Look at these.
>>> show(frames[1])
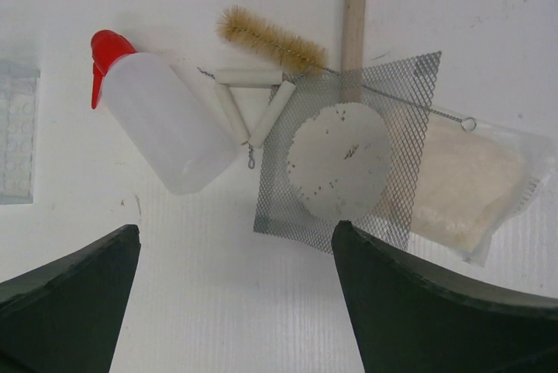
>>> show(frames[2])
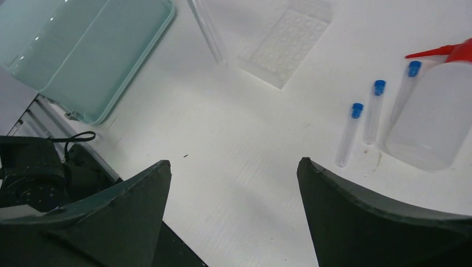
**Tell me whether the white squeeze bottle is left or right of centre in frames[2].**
right

